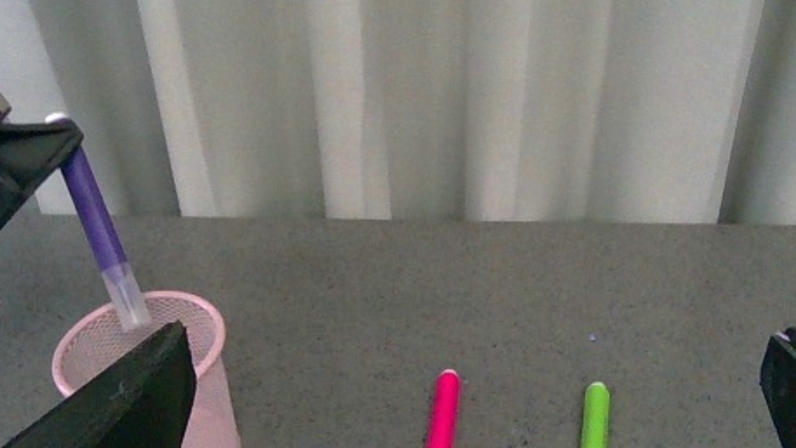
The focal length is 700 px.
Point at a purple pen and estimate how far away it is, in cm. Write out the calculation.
Position in the image: (121, 283)
Opposite edges: (70, 155), (138, 327)
Size in the image = √((138 - 70)² + (327 - 155)²) = 185 px
Physical size ≈ 9.5 cm
Depth = focal length × physical size / size in the image = 700 × 9.5 / 185 = 35.9 cm
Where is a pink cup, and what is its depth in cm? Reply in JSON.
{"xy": [93, 344], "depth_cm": 35.9}
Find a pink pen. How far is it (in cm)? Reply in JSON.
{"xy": [446, 405], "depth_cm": 43.9}
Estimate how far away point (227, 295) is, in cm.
56.4
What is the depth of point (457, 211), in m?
0.718
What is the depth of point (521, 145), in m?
0.626
